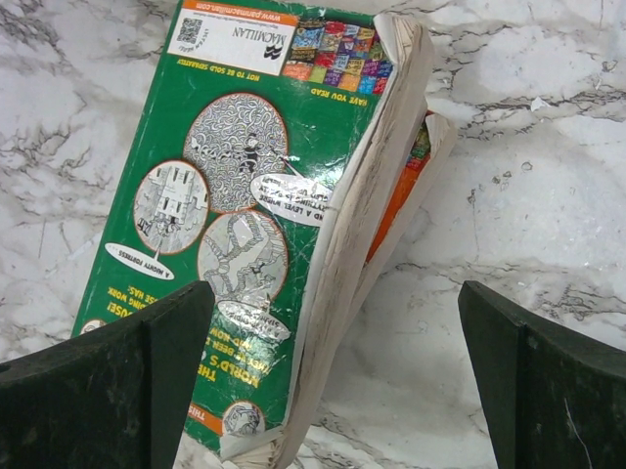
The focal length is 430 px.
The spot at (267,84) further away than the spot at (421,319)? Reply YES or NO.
NO
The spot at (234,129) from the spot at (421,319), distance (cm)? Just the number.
15.4
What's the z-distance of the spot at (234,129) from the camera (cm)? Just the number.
19.4
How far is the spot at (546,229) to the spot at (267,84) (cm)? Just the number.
17.2
